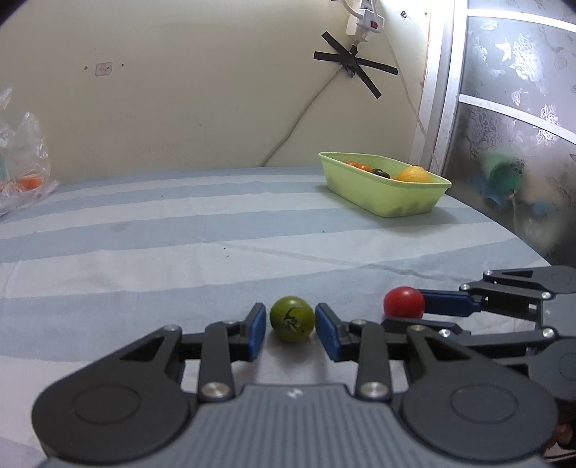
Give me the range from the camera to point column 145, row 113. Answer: Roughly 38.3cm.
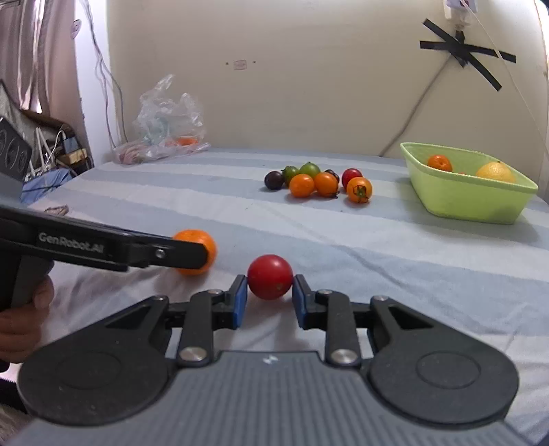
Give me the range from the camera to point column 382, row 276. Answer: Roughly 17.5cm.
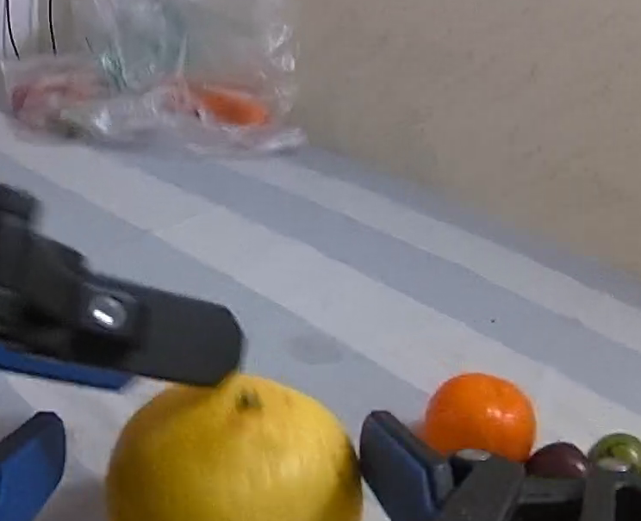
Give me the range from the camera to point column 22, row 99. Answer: Roughly 51.2cm.
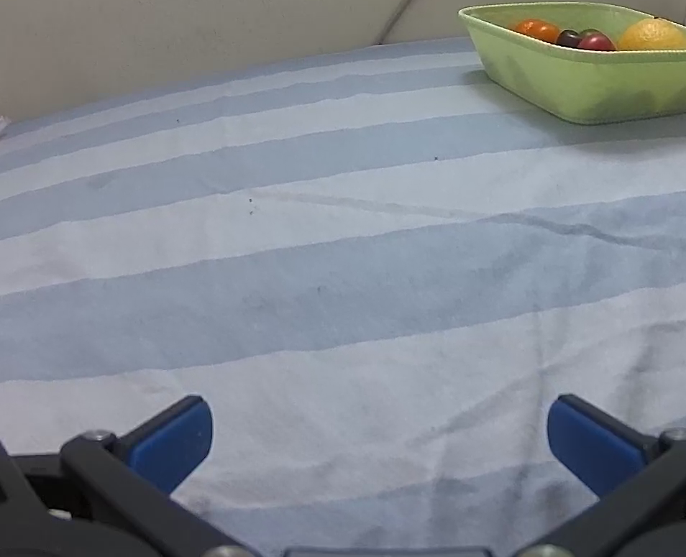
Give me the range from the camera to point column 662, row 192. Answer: Roughly 24.3cm.
